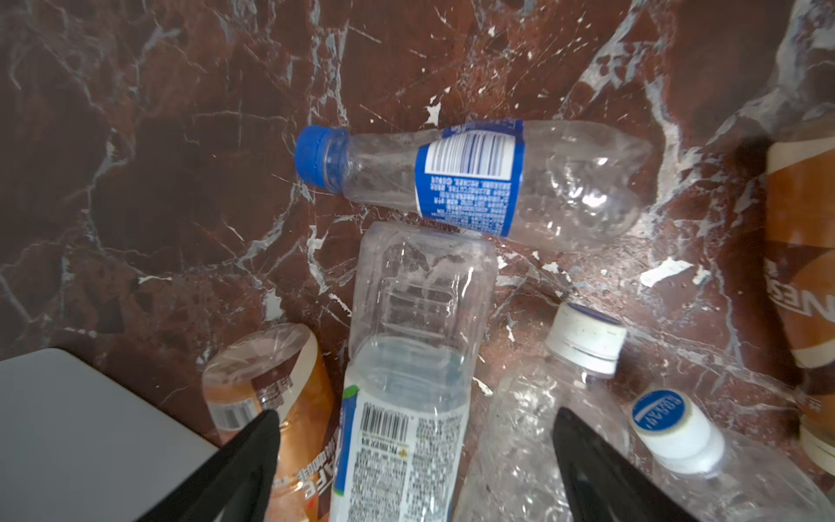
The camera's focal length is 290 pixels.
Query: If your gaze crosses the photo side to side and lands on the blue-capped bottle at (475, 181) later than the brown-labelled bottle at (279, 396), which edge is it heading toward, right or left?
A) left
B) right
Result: B
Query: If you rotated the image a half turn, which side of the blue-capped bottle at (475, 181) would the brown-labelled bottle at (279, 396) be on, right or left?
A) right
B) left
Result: A
